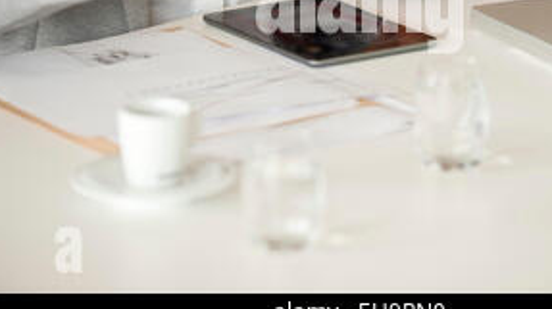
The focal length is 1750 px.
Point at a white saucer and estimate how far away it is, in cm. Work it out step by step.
Pixel: (137, 198)
Endpoints: (74, 187), (233, 183)
Span in the image = √((233 - 74)² + (187 - 183)²) = 159 px
Physical span ≈ 11.0 cm
Distance = focal length · physical span / span in the image = 1750 · 11.0 / 159 = 121.1 cm
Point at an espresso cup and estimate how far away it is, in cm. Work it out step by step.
Pixel: (156, 141)
Endpoints: (147, 189), (164, 98)
Span in the image = √((164 - 147)² + (189 - 98)²) = 93 px
Physical span ≈ 6.2 cm
Distance = focal length · physical span / span in the image = 1750 · 6.2 / 93 = 116.7 cm
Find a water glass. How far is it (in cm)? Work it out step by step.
Pixel: (451, 114)
Endpoints: (447, 56), (454, 167)
Span in the image = √((454 - 447)² + (167 - 56)²) = 111 px
Physical span ≈ 8.0 cm
Distance = focal length · physical span / span in the image = 1750 · 8.0 / 111 = 126.1 cm
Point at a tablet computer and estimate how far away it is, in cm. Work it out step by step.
Pixel: (318, 31)
Endpoints: (204, 18), (431, 41)
Span in the image = √((431 - 204)² + (41 - 18)²) = 228 px
Physical span ≈ 20.3 cm
Distance = focal length · physical span / span in the image = 1750 · 20.3 / 228 = 155.8 cm
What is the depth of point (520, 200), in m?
1.20
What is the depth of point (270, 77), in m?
1.43
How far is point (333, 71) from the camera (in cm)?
145.3
